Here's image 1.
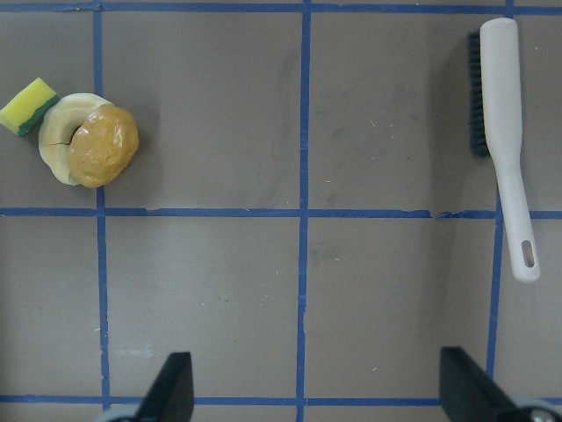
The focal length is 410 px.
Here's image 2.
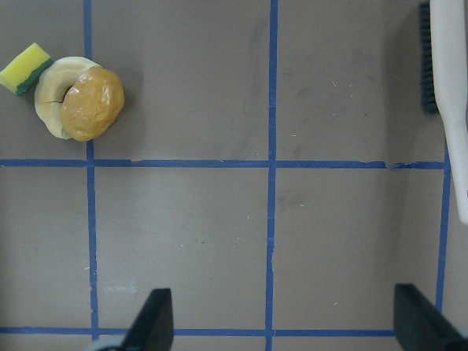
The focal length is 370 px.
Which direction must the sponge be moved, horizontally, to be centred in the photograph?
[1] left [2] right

2

